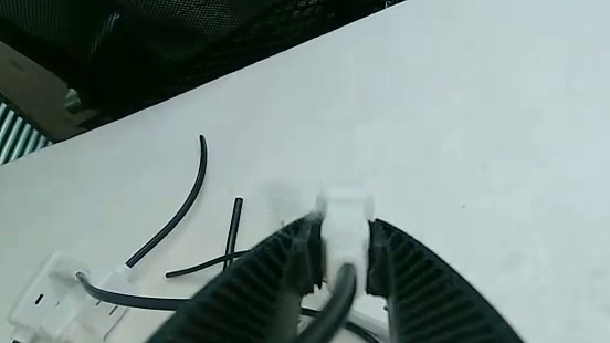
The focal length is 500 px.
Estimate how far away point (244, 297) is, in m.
0.10
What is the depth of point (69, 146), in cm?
44.7
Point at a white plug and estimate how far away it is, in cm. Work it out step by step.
Position in the image: (55, 310)
Opposite edges: (21, 294), (123, 314)
Size in the image = √((123 - 21)² + (314 - 294)²) = 104 px
Physical size ≈ 6.3 cm
Distance from the camera = focal length · physical size / size in the image = 500 · 6.3 / 104 = 30.3 cm
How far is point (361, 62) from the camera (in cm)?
38.9
